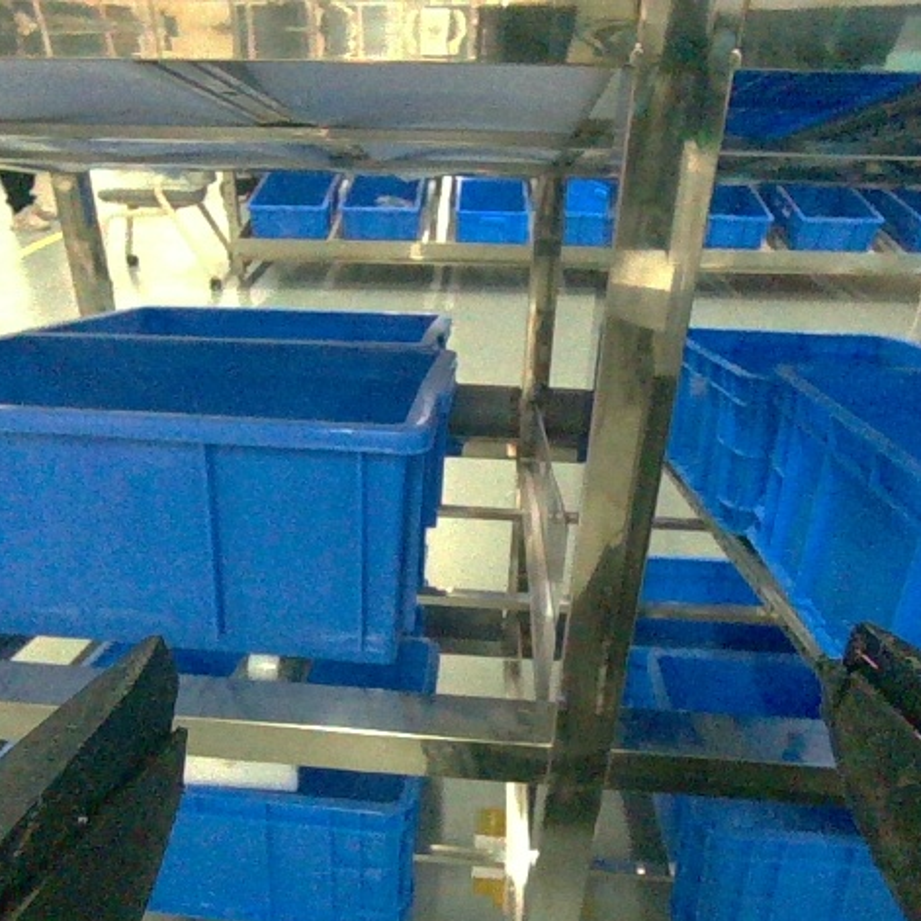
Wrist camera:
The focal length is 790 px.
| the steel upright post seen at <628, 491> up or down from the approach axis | Down |
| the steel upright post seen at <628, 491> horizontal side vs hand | Right |
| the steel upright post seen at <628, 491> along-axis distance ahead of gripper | 11 inches |
